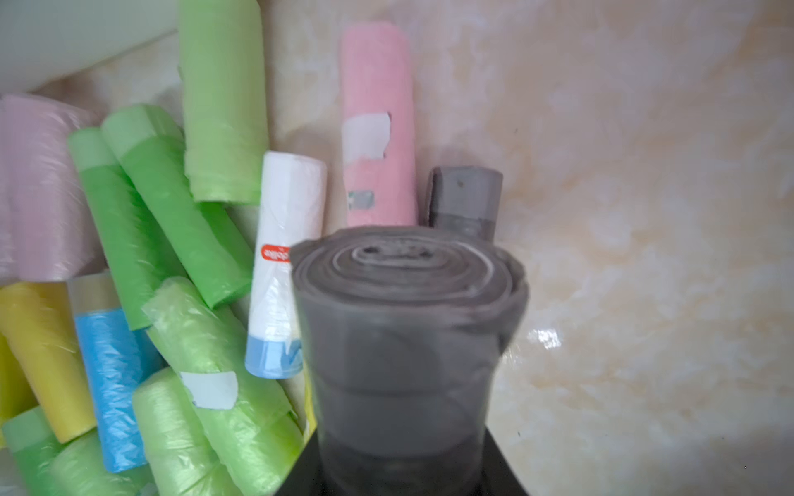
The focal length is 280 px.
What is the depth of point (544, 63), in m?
0.190
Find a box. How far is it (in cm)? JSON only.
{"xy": [63, 38], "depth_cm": 20.8}
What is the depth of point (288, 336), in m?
0.192
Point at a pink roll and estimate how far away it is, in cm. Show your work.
Position in the image: (374, 77)
Edges: (342, 125), (414, 122)
Size in pixels = √((414 - 342)² + (125 - 122)²) = 72 px
Real size ≈ 4.3 cm
Distance = focal length · real size / size in pixels = 280 · 4.3 / 72 = 16.7 cm
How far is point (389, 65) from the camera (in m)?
0.157
